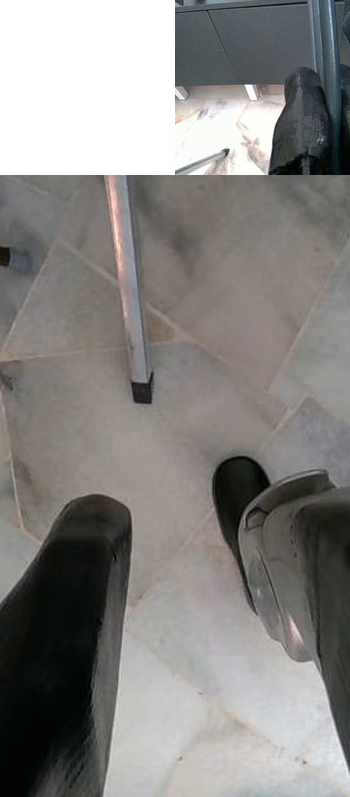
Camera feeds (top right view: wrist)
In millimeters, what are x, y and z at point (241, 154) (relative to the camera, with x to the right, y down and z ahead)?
(-84, 281, 879)

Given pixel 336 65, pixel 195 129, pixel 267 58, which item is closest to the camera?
pixel 336 65

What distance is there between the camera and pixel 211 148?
93.2 centimetres

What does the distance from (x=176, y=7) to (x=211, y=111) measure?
574 mm

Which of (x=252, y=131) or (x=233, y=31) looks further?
(x=252, y=131)

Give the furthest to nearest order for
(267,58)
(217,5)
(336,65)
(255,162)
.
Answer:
1. (255,162)
2. (267,58)
3. (217,5)
4. (336,65)

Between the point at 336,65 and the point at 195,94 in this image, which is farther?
the point at 195,94

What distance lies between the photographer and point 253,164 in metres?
0.84

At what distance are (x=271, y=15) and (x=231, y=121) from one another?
59.4 cm

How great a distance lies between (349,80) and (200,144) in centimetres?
96.9

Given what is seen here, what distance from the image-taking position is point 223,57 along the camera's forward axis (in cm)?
74.4

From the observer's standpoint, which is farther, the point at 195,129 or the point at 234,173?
the point at 195,129

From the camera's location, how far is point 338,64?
0.210 ft

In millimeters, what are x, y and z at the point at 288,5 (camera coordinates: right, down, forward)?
(69, -215, 526)

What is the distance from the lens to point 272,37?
622mm

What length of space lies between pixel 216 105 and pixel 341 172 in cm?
106.5

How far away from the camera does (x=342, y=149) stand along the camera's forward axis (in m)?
0.06

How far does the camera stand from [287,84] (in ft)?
0.28

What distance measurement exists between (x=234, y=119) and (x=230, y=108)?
7.8 cm

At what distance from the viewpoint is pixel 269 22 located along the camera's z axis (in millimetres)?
582

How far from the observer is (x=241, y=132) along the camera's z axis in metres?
0.95

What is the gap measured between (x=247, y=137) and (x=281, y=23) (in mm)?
548

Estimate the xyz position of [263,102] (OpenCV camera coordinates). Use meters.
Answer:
(0.005, 0.074, 1.036)
